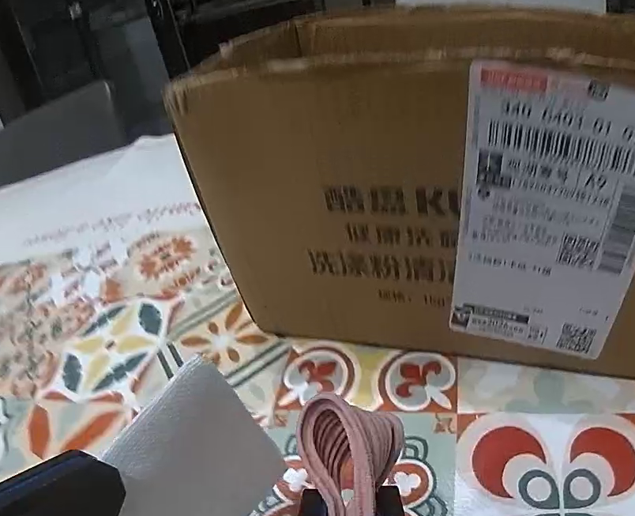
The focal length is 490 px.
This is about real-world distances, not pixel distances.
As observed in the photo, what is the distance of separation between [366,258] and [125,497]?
0.136 metres

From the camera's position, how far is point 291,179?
198 mm

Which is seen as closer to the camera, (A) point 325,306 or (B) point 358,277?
(B) point 358,277

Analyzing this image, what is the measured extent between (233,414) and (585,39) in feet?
0.871

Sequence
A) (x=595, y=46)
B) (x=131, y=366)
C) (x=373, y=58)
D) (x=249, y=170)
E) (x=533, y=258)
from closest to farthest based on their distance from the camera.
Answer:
(x=373, y=58), (x=533, y=258), (x=249, y=170), (x=595, y=46), (x=131, y=366)

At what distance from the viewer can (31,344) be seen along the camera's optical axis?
0.334 m

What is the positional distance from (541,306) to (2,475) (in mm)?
310

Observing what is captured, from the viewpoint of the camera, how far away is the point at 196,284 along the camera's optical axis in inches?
13.22

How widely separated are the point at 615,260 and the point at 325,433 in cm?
13.0

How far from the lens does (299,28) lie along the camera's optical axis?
29.5 cm

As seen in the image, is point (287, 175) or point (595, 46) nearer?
point (287, 175)

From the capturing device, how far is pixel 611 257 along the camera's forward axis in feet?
0.531

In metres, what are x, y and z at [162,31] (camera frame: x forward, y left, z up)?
(1.458, 0.514, 0.785)

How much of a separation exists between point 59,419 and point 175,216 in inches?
8.98

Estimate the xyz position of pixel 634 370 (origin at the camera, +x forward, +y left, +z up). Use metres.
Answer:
(0.188, -0.148, -0.045)

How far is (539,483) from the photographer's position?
0.165 m

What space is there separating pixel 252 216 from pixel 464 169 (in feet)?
0.314

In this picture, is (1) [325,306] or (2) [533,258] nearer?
(2) [533,258]

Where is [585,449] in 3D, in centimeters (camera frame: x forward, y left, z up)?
(17.2, -11.4, -7.6)

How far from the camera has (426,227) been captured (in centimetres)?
18.8

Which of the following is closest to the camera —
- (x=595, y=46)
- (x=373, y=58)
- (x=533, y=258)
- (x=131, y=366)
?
(x=373, y=58)

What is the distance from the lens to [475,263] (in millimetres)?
190

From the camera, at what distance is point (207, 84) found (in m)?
0.182
